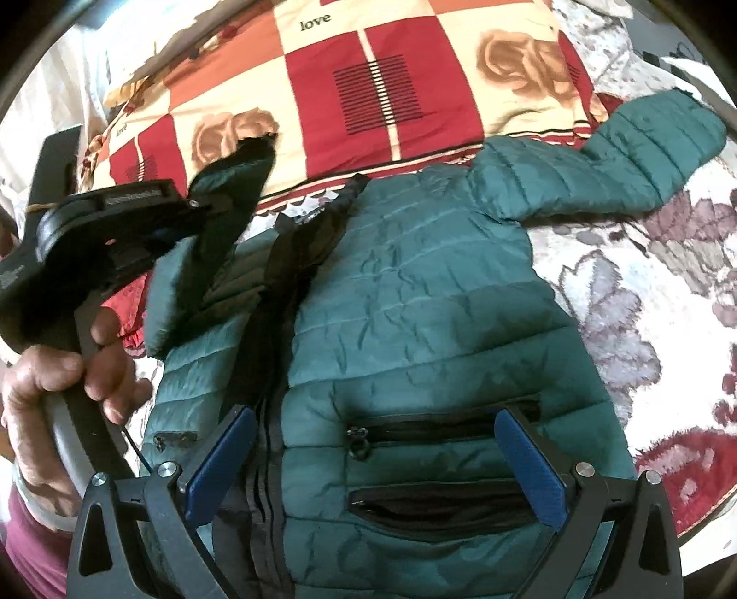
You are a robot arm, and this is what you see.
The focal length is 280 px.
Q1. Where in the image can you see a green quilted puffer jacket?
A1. 415,323

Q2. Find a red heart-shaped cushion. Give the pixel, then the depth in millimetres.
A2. The camera can't see the red heart-shaped cushion from here.

